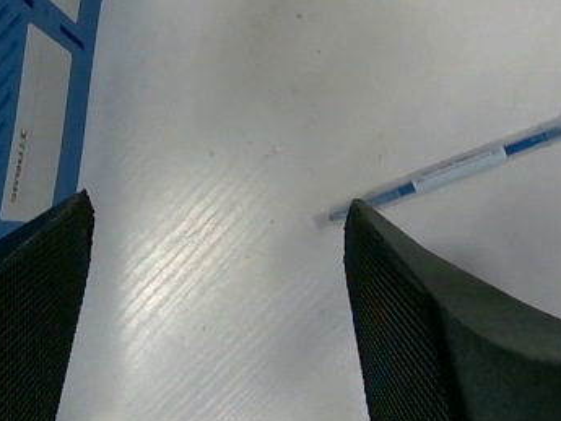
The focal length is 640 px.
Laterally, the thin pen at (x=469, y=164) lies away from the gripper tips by 0.120 m right.
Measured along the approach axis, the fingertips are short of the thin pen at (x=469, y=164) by 0.113 m.
